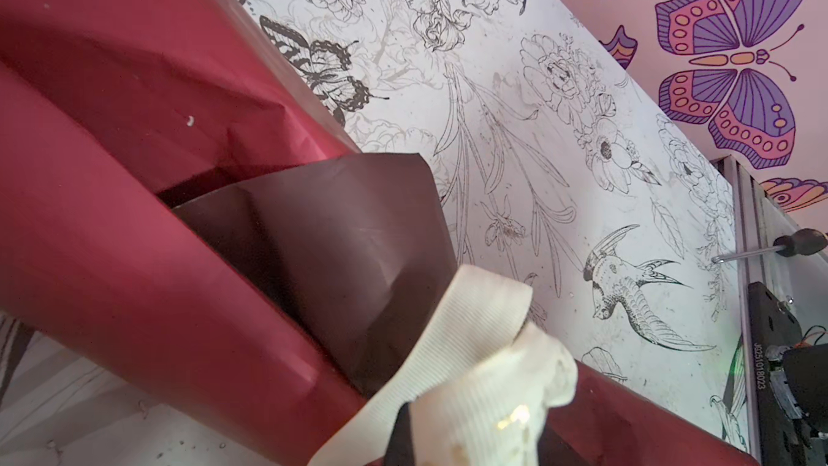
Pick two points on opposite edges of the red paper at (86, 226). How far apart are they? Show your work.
True size ≈ 5.3 cm
Endpoints: (15, 316), (129, 173)
Apparent size = sqrt((129 - 15)^2 + (316 - 173)^2) = 183 px
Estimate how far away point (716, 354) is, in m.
0.35
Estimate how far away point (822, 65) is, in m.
0.47
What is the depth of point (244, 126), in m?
0.13
